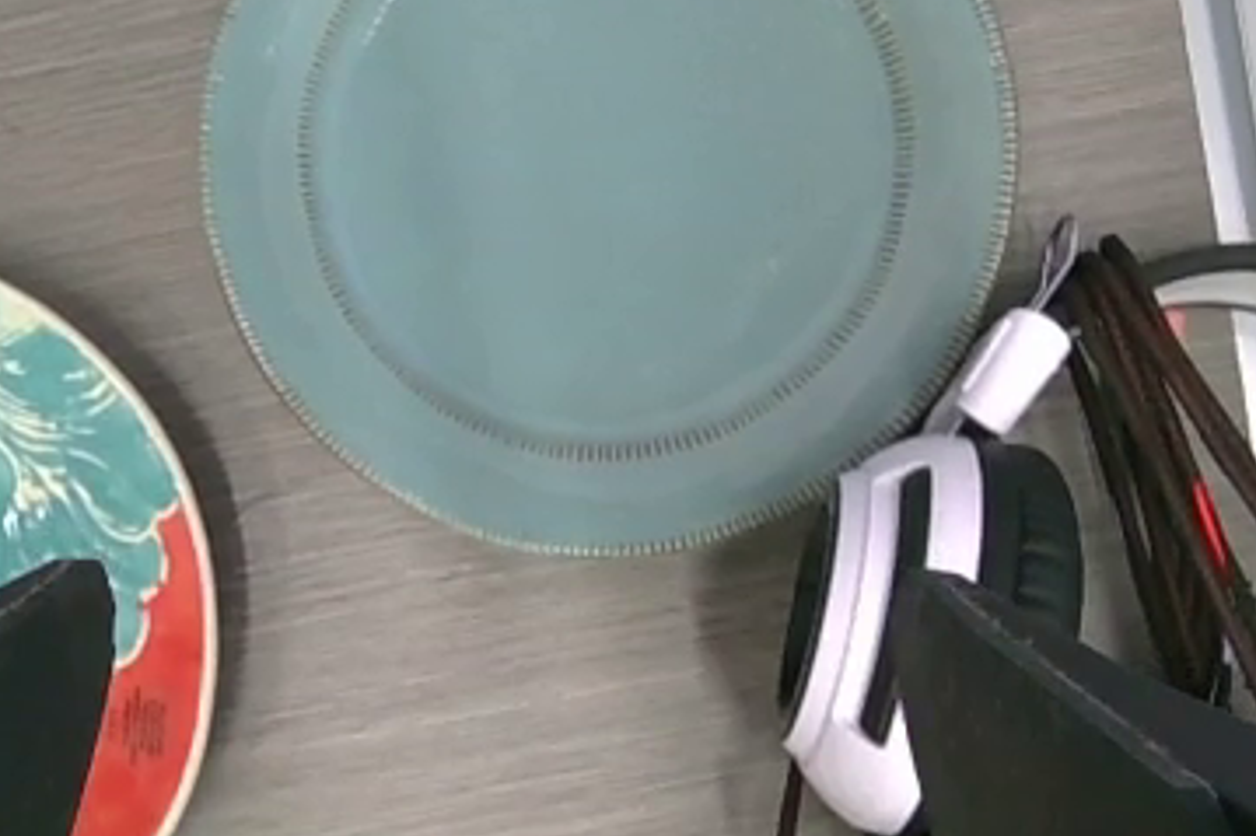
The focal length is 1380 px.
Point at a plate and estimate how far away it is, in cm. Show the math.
Position in the image: (610, 113)
Opposite edges: (204, 148), (1012, 148)
Size in pixels = 1012 - 204 = 808 px
Real size: about 22.3 cm
Depth = focal length * real size / size in pixels = 1380 * 22.3 / 808 = 38.1 cm
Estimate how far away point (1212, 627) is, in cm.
34.7
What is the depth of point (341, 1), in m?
0.376
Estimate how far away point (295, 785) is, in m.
0.393
